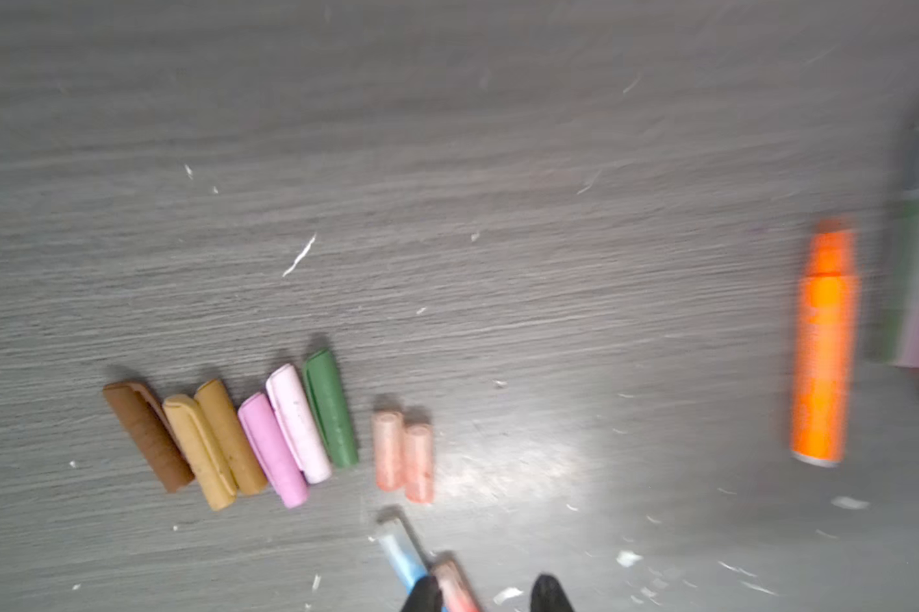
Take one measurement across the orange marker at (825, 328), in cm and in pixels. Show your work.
Actual size: about 12.2 cm
Edges: (816, 464), (833, 220)
Size in pixels = sqrt((833 - 816)^2 + (464 - 220)^2) = 245 px
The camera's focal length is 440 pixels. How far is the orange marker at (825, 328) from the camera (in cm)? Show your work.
Depth = focal length * actual size / size in pixels = 440 * 12.2 / 245 = 21.9 cm
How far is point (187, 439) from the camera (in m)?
0.214
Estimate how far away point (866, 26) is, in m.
0.199
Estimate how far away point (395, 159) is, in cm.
20.1
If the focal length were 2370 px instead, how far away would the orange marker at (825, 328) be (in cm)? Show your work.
Depth = focal length * actual size / size in pixels = 2370 * 12.2 / 245 = 118.0 cm
